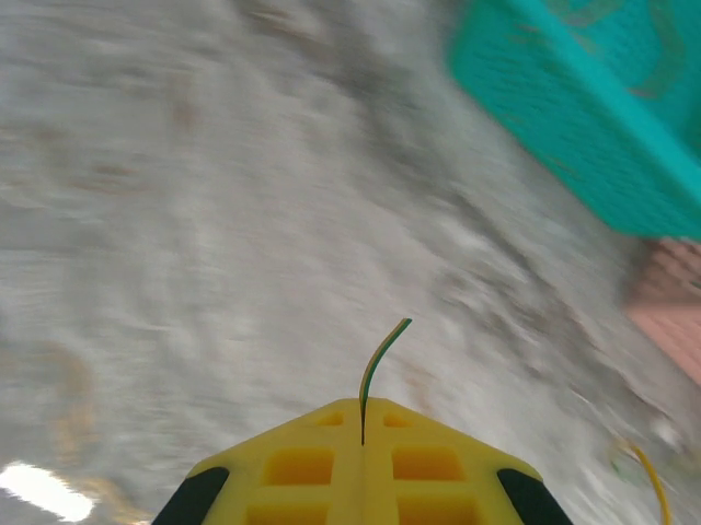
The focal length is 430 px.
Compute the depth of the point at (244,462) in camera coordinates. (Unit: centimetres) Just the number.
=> 6.5
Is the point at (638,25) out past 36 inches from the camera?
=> no
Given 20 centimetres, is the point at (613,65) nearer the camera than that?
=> no
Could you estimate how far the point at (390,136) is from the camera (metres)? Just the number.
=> 0.279
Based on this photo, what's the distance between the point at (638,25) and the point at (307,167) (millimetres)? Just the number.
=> 331
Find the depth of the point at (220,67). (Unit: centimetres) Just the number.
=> 24.9
